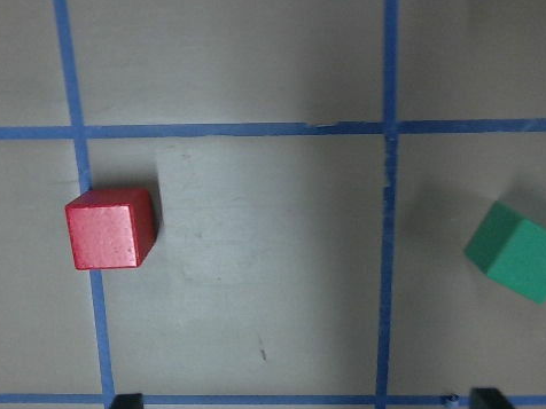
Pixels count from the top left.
Prompt: To pan the camera from the red block near (109, 220) toward the green cube near (519, 254), which way should it not turn, right or left?
Response: left

Prompt: If one sentence says the red block near (109, 220) is not left of centre and another says the red block near (109, 220) is not right of centre, which sentence is correct, the second or the first?
Response: the second

